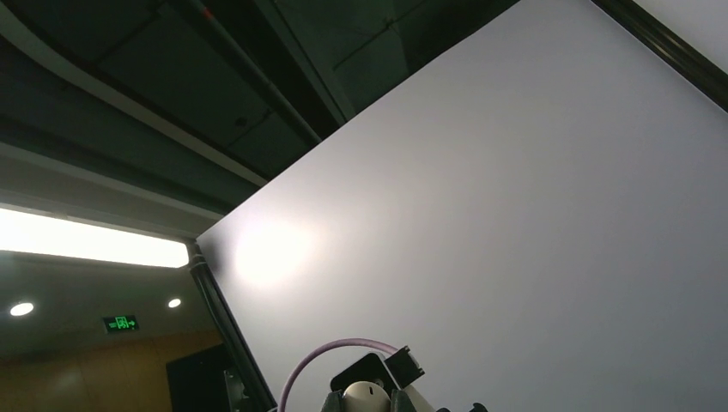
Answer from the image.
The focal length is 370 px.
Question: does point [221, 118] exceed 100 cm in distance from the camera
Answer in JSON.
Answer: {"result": true}

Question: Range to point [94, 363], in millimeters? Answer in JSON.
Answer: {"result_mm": 3075}

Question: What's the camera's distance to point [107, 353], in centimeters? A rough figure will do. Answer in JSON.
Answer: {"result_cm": 322}

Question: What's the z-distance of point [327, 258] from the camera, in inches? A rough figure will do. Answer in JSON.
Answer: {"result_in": 31}

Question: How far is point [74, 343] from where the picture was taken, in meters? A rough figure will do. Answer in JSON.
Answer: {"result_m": 3.03}

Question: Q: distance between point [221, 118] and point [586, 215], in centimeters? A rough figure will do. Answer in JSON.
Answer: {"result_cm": 324}

